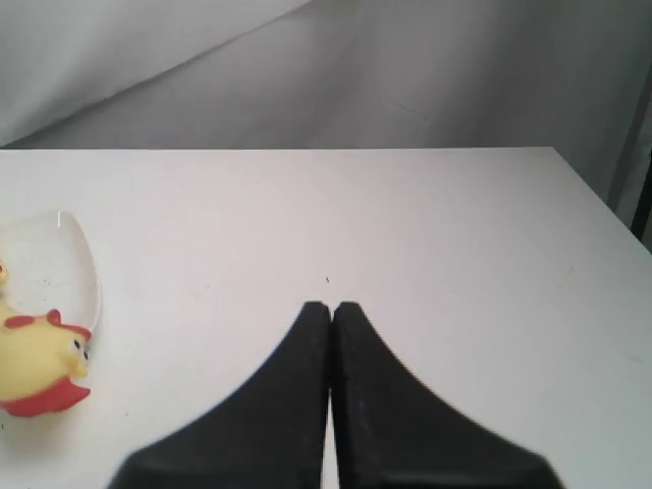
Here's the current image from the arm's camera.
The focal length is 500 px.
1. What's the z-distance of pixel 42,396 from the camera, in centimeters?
Roughly 28.8 cm from the viewpoint.
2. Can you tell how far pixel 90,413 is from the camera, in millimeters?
Its depth is about 324 mm.
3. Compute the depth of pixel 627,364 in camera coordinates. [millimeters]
Close to 362 mm.
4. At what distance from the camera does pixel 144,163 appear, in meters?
Roughly 0.636 m from the viewpoint.
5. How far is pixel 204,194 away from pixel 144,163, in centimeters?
12.1 cm
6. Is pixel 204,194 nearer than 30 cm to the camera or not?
No
